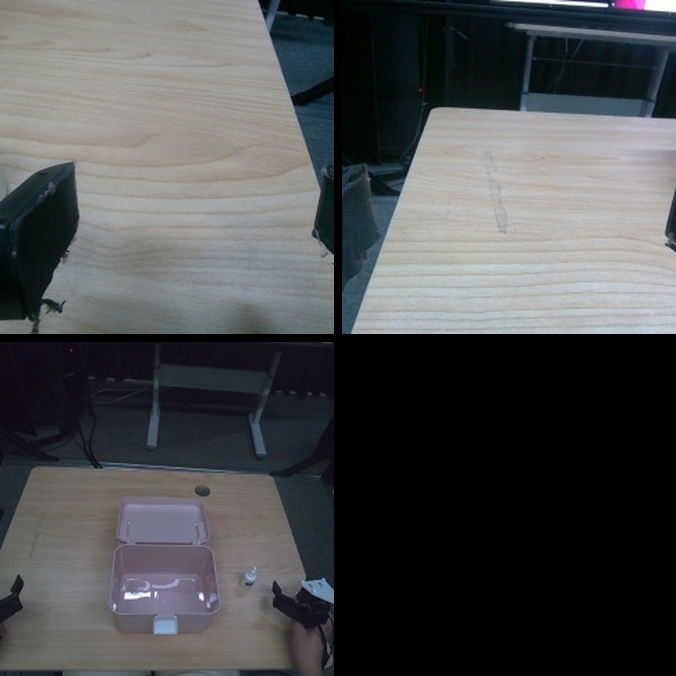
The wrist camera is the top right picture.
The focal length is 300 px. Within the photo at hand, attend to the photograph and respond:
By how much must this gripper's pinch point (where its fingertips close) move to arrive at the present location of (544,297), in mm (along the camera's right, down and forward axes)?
(18, 71, 70)

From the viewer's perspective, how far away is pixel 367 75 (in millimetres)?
1120

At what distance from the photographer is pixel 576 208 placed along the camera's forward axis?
0.897 ft

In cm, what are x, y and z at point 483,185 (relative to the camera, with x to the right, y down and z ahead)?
(-2.5, 1.8, 29.1)

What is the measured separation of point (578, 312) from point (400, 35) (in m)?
1.165

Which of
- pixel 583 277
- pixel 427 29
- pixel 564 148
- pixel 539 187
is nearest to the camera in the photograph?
pixel 583 277

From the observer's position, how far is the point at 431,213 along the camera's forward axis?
246 mm

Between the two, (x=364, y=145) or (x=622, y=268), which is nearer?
(x=622, y=268)

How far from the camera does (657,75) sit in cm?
121.5

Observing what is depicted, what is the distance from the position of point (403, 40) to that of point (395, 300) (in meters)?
1.128

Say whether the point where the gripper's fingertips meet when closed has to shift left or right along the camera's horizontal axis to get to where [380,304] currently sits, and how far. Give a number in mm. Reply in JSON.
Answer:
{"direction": "left", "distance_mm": 77}

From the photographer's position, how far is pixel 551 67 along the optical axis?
1233mm

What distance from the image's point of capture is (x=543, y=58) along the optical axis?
120.6cm

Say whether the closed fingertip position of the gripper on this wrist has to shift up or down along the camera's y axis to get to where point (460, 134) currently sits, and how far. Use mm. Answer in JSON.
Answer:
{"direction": "up", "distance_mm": 51}

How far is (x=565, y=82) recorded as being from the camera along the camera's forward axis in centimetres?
127.0

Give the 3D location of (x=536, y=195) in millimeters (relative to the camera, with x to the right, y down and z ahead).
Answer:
(25, 27, 286)

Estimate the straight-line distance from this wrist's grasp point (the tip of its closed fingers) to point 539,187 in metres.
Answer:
0.188

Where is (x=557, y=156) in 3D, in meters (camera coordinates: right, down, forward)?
(0.057, -0.013, 0.368)

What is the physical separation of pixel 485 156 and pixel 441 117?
5.51 inches

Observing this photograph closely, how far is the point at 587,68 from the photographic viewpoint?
1255 mm

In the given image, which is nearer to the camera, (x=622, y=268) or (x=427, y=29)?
(x=622, y=268)

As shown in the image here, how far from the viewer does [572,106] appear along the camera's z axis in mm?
1279

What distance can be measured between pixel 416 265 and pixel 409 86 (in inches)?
43.62

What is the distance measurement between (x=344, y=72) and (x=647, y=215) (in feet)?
3.859

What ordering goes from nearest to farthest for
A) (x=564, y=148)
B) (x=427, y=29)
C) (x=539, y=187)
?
1. (x=539, y=187)
2. (x=564, y=148)
3. (x=427, y=29)

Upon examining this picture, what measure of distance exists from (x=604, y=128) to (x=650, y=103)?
92.9 centimetres

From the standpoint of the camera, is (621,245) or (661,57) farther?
(661,57)
